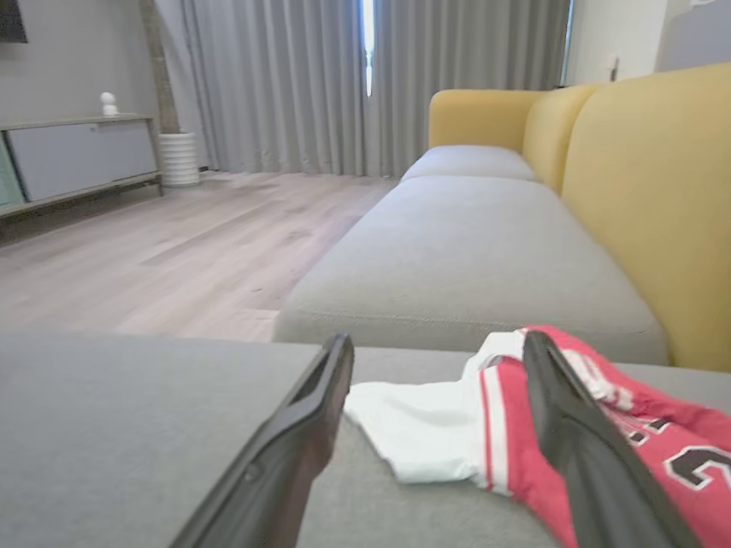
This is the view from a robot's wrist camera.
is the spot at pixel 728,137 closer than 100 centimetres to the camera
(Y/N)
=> Y
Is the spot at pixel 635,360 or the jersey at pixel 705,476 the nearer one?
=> the jersey at pixel 705,476
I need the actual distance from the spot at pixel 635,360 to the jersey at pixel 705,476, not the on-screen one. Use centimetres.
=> 36.5 centimetres
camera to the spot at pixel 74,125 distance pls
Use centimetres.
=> 234.2 centimetres
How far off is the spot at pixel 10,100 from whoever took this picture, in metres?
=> 2.409 metres
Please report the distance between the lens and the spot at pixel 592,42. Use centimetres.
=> 226.0 centimetres
